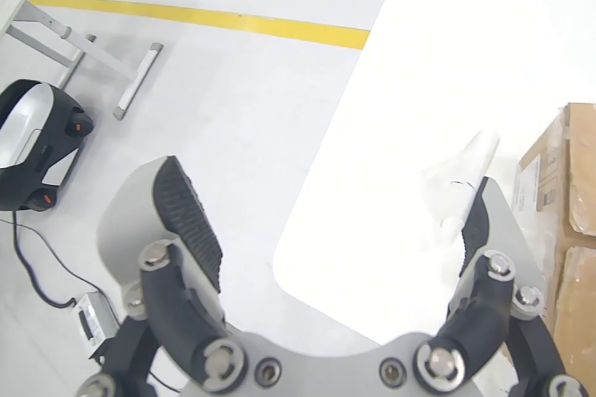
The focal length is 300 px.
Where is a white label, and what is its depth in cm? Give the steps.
Location: (526, 186)
Opposite edges: (523, 211), (528, 164)
Apparent size = √((528 − 523)² + (211 − 164)²) = 47 px
Physical size ≈ 5.5 cm
Distance from the camera = focal length × physical size ÷ apparent size = 300 × 5.5 ÷ 47 = 35.1 cm
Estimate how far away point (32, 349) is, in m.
1.244
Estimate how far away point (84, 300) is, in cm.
118.8
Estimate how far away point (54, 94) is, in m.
1.441
